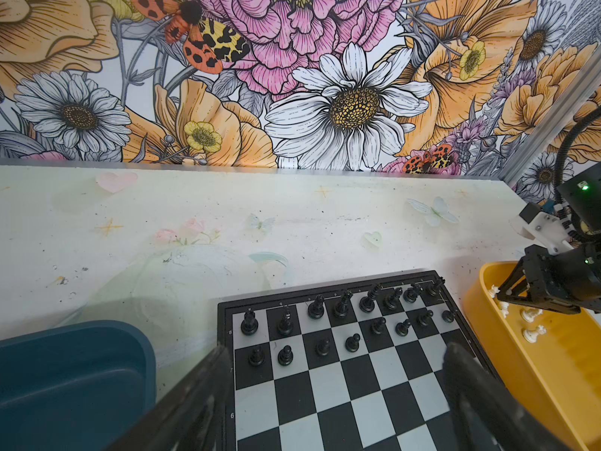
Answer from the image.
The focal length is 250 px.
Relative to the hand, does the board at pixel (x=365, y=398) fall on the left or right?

right

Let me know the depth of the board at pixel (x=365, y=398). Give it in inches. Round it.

about 10 inches

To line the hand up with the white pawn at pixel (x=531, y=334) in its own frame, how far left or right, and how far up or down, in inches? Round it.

right: 12 inches; down: 9 inches

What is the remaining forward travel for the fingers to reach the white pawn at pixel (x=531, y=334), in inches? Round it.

about 8 inches

